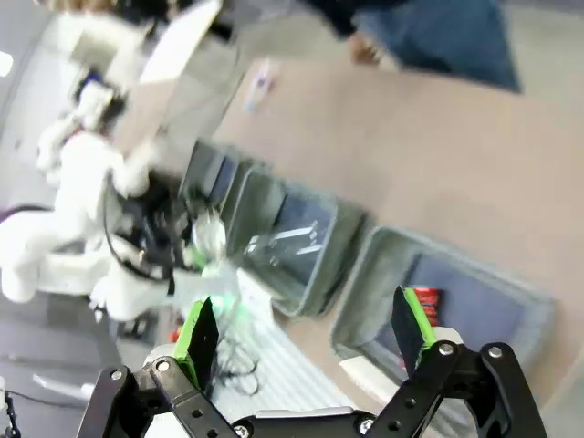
the depth at the spot at (522, 204) (mm)? 416
How far off is the spot at (245, 205) from whoever took this picture (mm)? 756
Which is nearer to us in this shot, the spot at (445, 47) or the spot at (33, 330)? spot at (445, 47)
So how far is the spot at (245, 205) from the spot at (445, 47) (mm)? 596
What's the depth to the spot at (69, 41) (mm)? 3470
From where this photo was taken, how far away is the spot at (331, 135) (mm)? 732
Tell me the distance from the camera to the spot at (49, 370). [mm] 2443
In three-dimensional space, how far apart are the spot at (33, 330) and the spot at (49, 370) (mm)? 562
